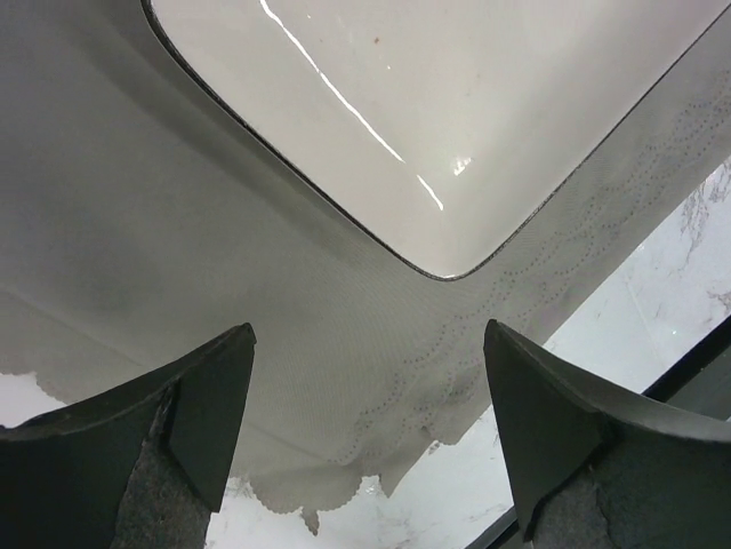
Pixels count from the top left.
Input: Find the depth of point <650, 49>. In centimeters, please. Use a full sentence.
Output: The camera is separated from point <650, 49> by 18.8 centimeters.
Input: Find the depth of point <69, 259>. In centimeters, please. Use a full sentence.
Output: The camera is separated from point <69, 259> by 15.7 centimeters.
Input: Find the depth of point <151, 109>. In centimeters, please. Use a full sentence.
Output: The camera is separated from point <151, 109> by 14.6 centimeters.
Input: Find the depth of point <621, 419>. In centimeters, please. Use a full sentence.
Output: The camera is separated from point <621, 419> by 6.9 centimeters.
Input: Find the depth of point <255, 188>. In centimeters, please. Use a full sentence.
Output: The camera is separated from point <255, 188> by 17.0 centimeters.
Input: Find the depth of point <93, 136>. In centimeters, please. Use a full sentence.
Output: The camera is separated from point <93, 136> by 14.3 centimeters.
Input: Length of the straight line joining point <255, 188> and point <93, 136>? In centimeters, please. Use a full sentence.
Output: From point <255, 188> to point <93, 136> it is 5.4 centimeters.
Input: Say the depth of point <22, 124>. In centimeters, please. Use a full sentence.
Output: In camera coordinates, point <22, 124> has a depth of 13.5 centimeters.
